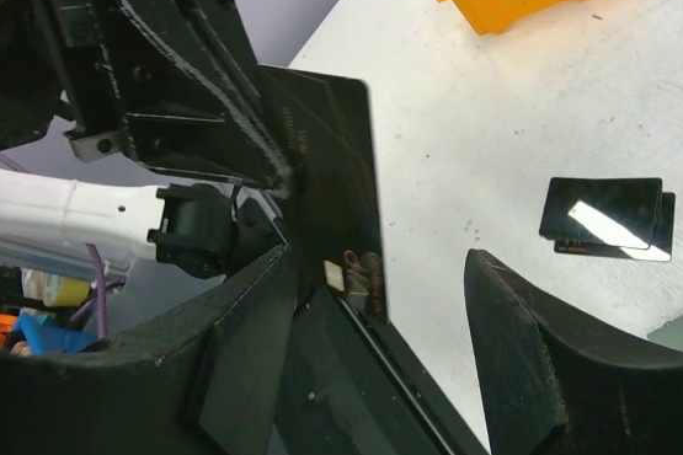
From this view, does the black credit card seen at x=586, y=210 appear narrower than 4 centimeters? (Y/N)
Answer: N.
Which way should someone move the black credit card so it appears centred left-to-right in the photo, with the camera unchanged?
Answer: Left.
